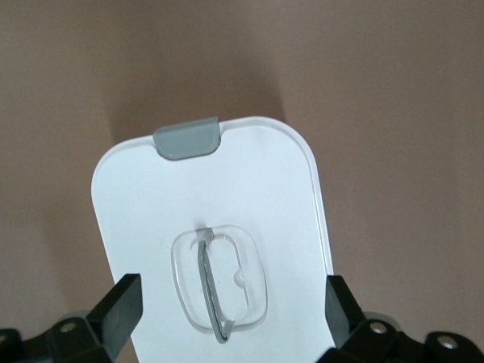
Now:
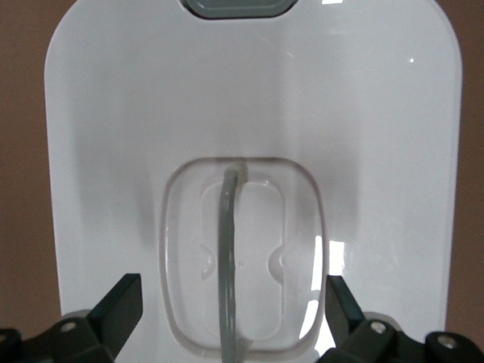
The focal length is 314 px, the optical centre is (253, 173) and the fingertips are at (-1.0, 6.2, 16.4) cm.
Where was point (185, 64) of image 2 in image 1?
[167, 185]
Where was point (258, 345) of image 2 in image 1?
[238, 323]
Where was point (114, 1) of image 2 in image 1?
[122, 159]
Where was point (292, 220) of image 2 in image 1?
[242, 254]
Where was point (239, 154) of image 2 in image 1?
[206, 226]
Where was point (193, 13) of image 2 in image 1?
[166, 158]
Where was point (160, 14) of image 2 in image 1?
[149, 162]
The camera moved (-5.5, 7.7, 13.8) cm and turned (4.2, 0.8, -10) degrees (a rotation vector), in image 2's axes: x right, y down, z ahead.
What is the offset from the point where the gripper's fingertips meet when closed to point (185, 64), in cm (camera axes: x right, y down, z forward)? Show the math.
Match in image 1: (167, 185)
Lens distortion: small
Without the rotation = (167, 185) rotated by (-4.2, -0.8, 10) degrees = (159, 192)
Disparity in y = 192 - 64 = 128 px
Pixels from centre = 192 - 173 = 19 px
Depth = (focal length * move down - pixels from centre * move ahead) / disparity = (314 * 7.7 - 19 * 13.8) / 128 = (2417.8 - 262.2) / 128 = 2155.6 / 128 = 16.8 cm
Right of the camera = (x - centre x) * depth / focal length = (185 - 253) * 16.8 / 314 = -3.6 cm
Down from the camera = (y - centre y) * depth / focal length = (64 - 173) * 16.8 / 314 = -5.8 cm
Offset = (right, down, depth) - fingertips = (-3.6, -5.8, 16.8) - (-1.0, 6.2, 16.4) = (-2.6, -12.0, 0.4) cm
Between the fingers? no
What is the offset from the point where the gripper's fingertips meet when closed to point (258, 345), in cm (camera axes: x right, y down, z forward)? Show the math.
Match in image 1: (238, 323)
Lens distortion: small
Without the rotation = (238, 323) rotated by (-4.2, -0.8, 10) degrees = (204, 347)
Disparity in x = 204 - 258 = -54 px
Pixels from centre = 204 - 253 = -49 px
Depth = (focal length * move right - pixels from centre * move ahead) / disparity = (314 * (-5.5) - (-49) * 13.8) / (-54) = (-1727 - (-676.2)) / (-54) = -1050.8 / (-54) = 19.5 cm
Right of the camera = (x - centre x) * depth / focal length = (258 - 253) * 19.5 / 314 = 0.3 cm
Down from the camera = (y - centre y) * depth / focal length = (345 - 173) * 19.5 / 314 = 10.7 cm
Offset = (right, down, depth) - fingertips = (0.3, 10.7, 19.5) - (-1.0, 6.2, 16.4) = (1.3, 4.5, 3.1) cm
Between the fingers? no
